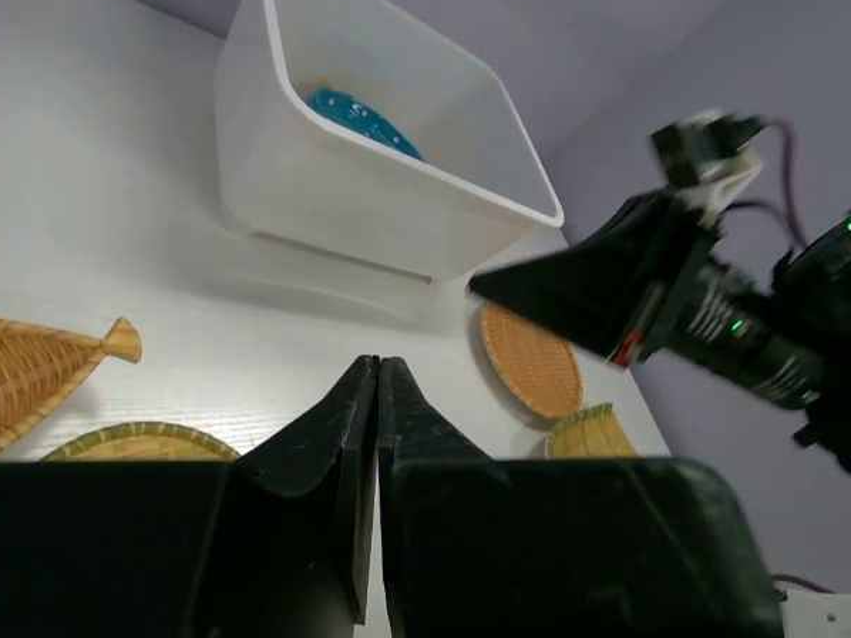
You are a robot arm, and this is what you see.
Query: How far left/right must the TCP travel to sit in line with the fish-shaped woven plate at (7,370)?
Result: Left: 222 millimetres.
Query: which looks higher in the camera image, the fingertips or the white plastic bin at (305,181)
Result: The white plastic bin at (305,181).
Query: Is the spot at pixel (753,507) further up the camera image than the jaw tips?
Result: No.
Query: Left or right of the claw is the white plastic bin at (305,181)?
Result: Left.
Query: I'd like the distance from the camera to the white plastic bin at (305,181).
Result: 461 millimetres.
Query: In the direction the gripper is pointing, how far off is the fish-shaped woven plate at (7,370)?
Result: 91 millimetres.
